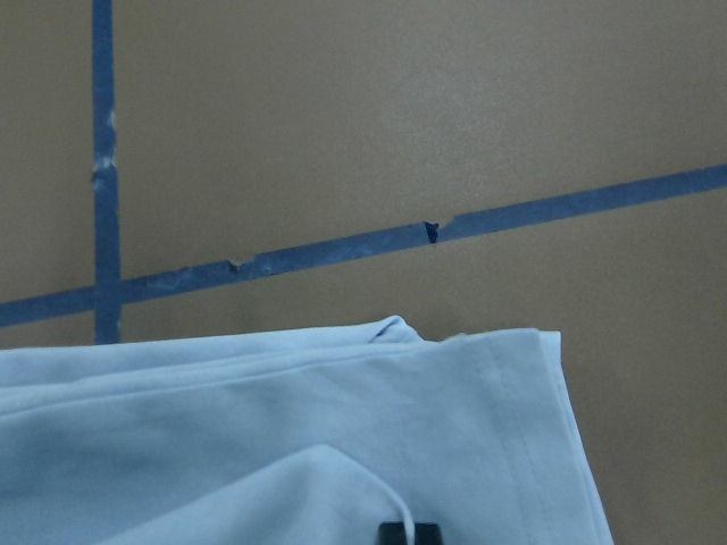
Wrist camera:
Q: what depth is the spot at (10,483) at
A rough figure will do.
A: Approx. 17 cm
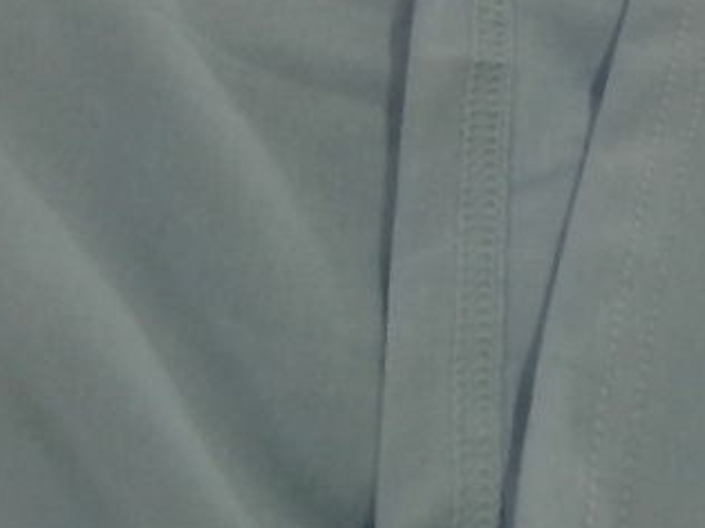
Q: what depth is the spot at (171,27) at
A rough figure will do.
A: Approx. 21 cm
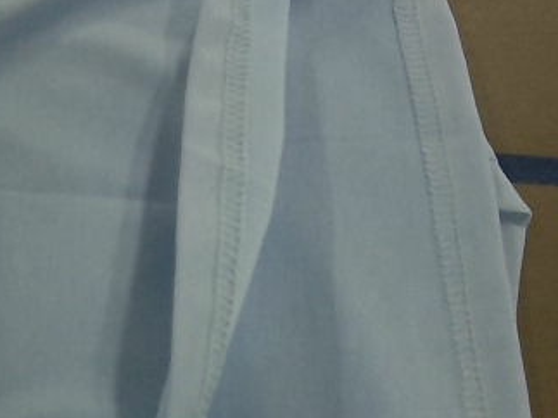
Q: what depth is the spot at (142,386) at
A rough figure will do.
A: Approx. 21 cm
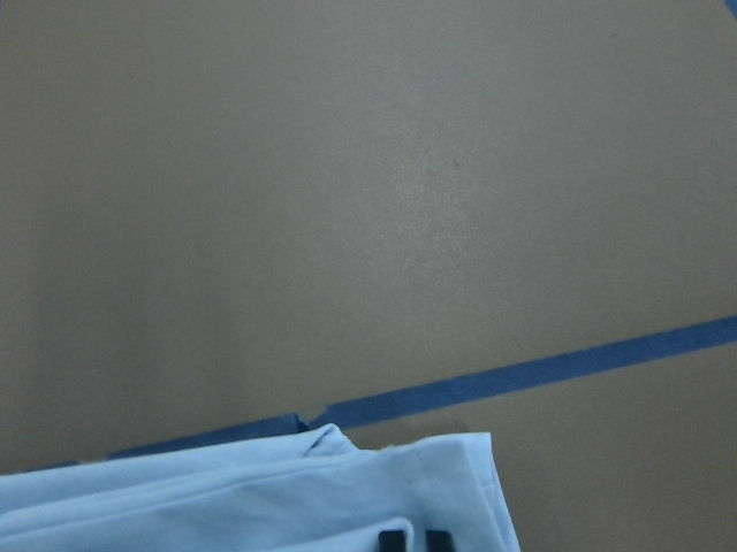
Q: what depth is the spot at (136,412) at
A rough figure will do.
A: Approx. 20 cm
